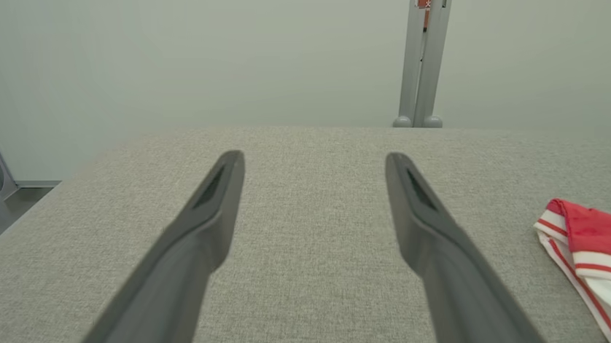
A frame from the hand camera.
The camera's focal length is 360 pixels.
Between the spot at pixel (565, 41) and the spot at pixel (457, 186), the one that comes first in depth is the spot at pixel (457, 186).
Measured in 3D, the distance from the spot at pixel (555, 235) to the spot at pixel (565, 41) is 24 inches.
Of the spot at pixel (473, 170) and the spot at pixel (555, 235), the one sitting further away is the spot at pixel (473, 170).
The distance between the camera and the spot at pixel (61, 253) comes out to 11 inches.
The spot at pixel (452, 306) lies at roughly 3 inches from the camera.
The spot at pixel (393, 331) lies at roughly 9 inches from the camera.
